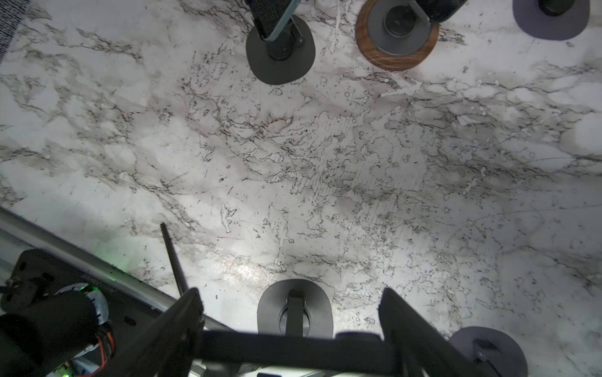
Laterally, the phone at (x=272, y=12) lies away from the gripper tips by two centimetres to the left.
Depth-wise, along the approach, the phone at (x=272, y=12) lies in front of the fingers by seventeen centimetres.
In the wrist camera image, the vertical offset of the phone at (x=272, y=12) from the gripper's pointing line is thirteen centimetres up.
